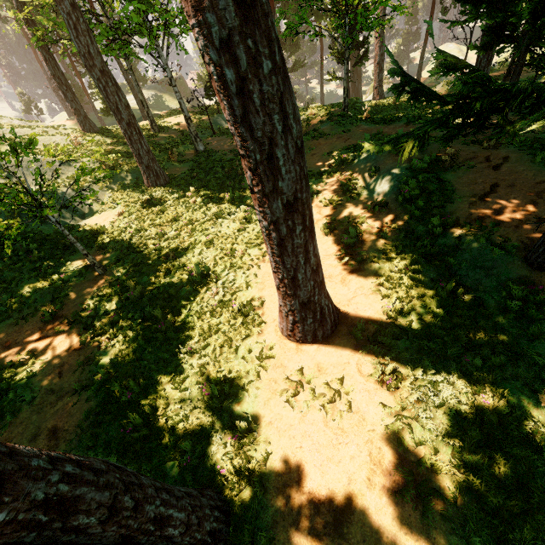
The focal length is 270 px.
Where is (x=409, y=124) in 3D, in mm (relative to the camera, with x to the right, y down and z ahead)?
(6759, -7307, 13477)

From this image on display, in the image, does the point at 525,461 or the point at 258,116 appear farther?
the point at 525,461

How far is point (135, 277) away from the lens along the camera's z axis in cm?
970

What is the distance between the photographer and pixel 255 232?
10.2 m

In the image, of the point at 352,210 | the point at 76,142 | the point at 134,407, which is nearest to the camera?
the point at 134,407

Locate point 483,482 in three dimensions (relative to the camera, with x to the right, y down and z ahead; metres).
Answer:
(2.85, 2.84, 3.69)

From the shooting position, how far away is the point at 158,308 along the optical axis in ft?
24.6

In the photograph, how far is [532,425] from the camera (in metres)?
4.11

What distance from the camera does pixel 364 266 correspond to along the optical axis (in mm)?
7363

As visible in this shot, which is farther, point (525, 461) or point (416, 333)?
point (416, 333)

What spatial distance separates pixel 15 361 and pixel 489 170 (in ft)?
51.1

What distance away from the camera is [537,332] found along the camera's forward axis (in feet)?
16.3

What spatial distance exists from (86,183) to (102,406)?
565 inches

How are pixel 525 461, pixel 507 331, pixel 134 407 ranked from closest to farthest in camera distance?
pixel 525 461, pixel 507 331, pixel 134 407

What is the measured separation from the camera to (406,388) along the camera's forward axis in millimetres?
4824

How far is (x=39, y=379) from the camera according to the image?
709cm

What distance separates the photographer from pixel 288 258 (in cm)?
461

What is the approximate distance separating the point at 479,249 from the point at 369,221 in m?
3.23

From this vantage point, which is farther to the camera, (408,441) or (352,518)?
(408,441)

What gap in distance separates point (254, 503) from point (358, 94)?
52.4 m

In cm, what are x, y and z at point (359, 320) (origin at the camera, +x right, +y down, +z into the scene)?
(196, 108, 613)

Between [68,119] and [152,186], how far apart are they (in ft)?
167

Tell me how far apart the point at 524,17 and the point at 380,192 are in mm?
5596
